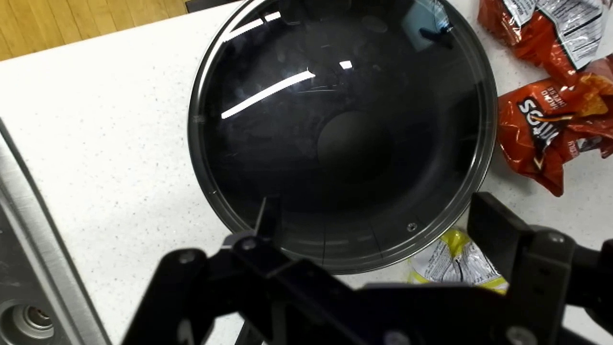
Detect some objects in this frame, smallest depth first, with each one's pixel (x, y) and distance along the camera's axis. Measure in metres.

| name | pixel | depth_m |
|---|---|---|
| red Doritos chip bag | [562, 38] | 0.318 |
| red Doritos chip bag | [544, 125] | 0.350 |
| yellow snack bag | [453, 257] | 0.382 |
| stainless steel sink | [60, 247] | 0.398 |

